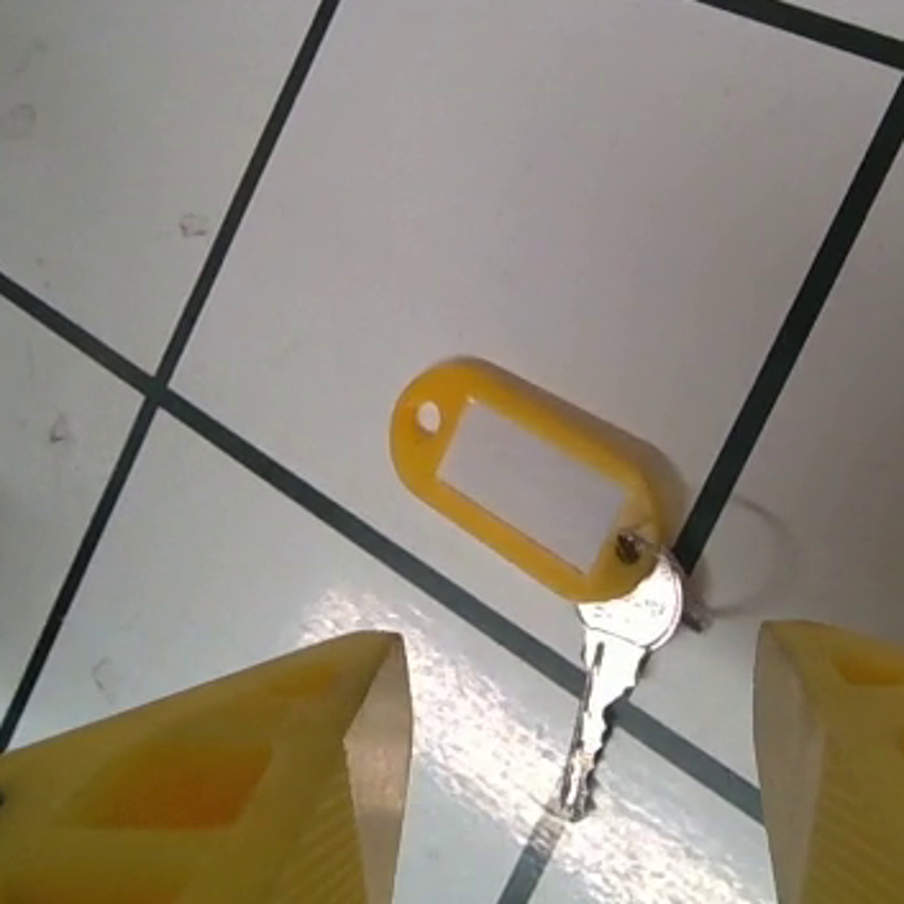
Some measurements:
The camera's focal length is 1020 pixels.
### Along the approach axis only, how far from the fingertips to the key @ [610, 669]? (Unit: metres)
0.038 metres

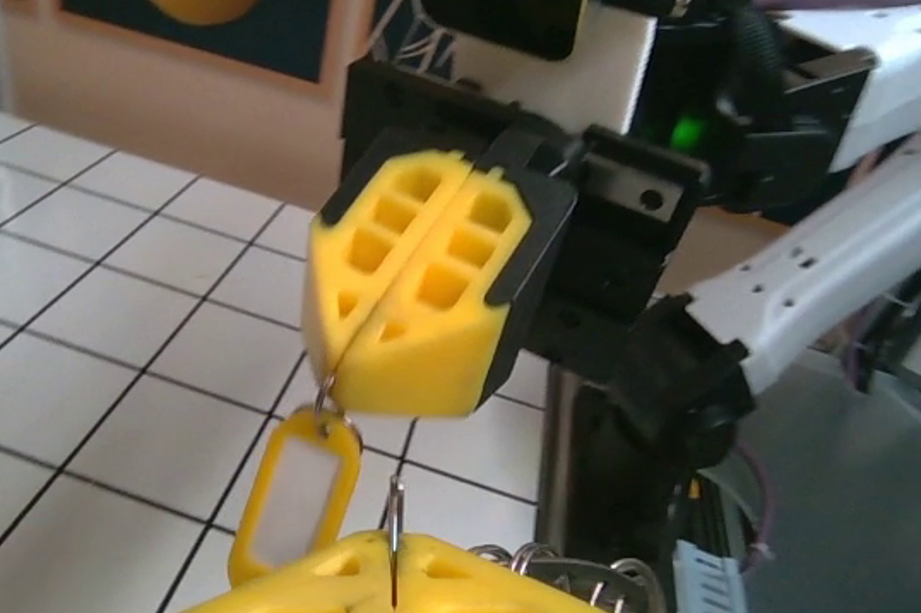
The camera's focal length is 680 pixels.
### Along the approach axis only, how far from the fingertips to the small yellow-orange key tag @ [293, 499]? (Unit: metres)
0.043 metres

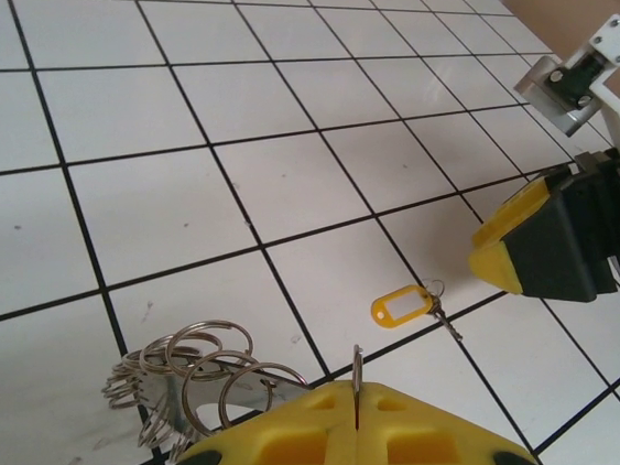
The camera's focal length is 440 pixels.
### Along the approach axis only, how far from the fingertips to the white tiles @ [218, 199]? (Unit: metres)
0.225 metres

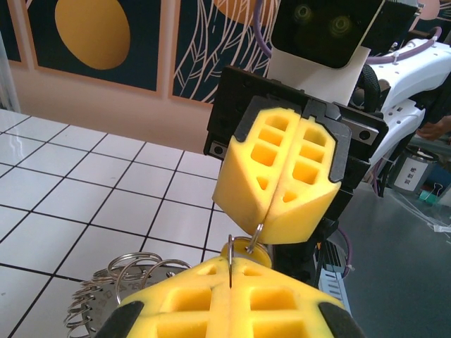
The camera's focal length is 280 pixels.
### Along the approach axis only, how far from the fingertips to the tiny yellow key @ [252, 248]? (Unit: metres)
0.016 metres

